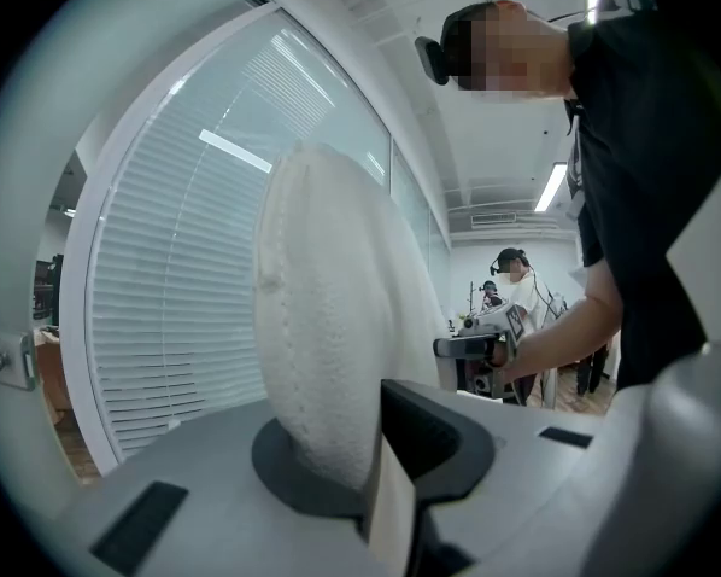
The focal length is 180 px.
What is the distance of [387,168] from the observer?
109.4 cm

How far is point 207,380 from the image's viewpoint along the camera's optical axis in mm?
334

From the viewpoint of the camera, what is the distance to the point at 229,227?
0.385m

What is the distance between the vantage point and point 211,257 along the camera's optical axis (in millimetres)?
354

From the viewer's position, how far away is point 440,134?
6.241 feet

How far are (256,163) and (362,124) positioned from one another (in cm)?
78.7

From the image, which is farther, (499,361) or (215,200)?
(215,200)

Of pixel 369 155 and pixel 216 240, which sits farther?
pixel 369 155

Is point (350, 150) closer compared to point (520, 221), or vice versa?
point (350, 150)

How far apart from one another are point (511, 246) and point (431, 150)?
2867 mm

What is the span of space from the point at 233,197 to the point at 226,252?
14.3 centimetres

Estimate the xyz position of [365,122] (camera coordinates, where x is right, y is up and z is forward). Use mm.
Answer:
(23, 998, 872)

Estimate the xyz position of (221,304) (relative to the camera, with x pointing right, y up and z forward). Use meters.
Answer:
(-0.334, -0.038, 0.378)

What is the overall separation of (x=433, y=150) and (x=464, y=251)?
2382 millimetres

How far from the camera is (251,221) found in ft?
1.418

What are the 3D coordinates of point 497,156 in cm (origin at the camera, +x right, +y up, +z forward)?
(203.3, 200.8, 197.0)

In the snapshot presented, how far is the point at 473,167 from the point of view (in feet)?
7.630

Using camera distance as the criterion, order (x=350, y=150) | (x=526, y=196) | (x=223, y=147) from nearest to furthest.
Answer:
(x=223, y=147)
(x=350, y=150)
(x=526, y=196)

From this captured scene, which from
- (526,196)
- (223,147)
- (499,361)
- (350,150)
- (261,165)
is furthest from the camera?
(526,196)

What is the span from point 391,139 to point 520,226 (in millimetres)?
3523

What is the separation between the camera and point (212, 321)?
0.359 metres

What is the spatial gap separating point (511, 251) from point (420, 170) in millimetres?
1242

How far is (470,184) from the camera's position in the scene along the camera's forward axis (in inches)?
106.91
